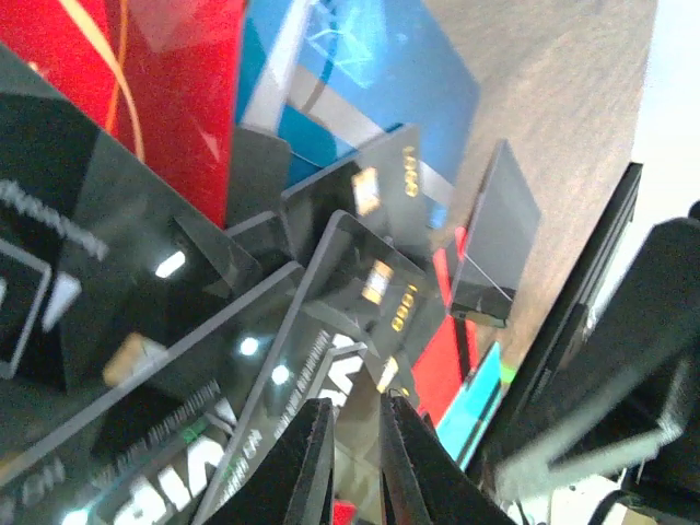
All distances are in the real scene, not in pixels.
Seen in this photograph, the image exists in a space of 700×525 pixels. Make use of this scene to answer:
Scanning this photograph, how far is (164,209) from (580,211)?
327 millimetres

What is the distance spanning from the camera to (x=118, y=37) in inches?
2.36

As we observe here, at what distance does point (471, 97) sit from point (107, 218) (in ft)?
0.422

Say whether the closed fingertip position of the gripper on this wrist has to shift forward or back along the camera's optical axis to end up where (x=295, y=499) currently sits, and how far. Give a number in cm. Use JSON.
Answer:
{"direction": "back", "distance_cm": 3.9}

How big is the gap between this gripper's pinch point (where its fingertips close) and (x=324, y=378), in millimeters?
24

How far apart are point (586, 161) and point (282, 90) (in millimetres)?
284

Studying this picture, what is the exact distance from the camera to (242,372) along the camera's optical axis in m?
0.093

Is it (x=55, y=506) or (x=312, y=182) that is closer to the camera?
(x=55, y=506)

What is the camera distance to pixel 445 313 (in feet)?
0.582

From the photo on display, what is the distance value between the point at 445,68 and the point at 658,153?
46.9cm

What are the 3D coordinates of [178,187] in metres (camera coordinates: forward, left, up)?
(0.073, 0.030, 0.013)

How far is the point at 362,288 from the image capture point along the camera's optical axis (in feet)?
0.393

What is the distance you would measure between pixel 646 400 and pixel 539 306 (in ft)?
0.645

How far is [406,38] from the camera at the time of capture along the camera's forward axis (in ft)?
0.375

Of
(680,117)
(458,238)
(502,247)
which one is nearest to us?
(458,238)

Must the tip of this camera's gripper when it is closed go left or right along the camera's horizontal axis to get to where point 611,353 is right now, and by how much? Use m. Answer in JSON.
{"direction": "right", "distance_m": 0.055}

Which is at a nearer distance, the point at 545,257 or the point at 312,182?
the point at 312,182

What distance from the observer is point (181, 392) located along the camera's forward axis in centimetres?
8.2

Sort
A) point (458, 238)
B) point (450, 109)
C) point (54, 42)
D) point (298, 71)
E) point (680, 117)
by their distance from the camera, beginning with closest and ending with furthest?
point (54, 42), point (298, 71), point (450, 109), point (458, 238), point (680, 117)

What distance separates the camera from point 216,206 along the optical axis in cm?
7.9

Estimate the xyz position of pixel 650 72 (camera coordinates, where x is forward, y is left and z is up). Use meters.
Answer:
(0.428, -0.299, 0.196)

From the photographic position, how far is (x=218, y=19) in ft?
0.231

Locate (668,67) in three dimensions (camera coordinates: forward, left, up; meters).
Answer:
(0.416, -0.308, 0.195)

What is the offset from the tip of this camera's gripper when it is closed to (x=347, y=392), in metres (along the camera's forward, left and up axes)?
(0.032, 0.003, -0.003)

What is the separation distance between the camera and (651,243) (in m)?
0.105

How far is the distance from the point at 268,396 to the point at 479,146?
12.4 centimetres
